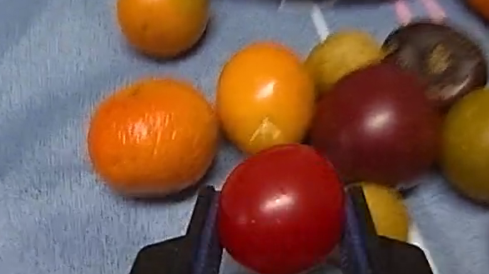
Would you say the orange at (149, 135) is narrower than 30 millimeters? True or false?
False
Quick one: in the image, is the dark brown round fruit at (436, 52) down or up from the orange at (149, 135)?
Up
Compared with the dark brown round fruit at (436, 52), which side is the orange at (149, 135) on in the image, left or right?
Left
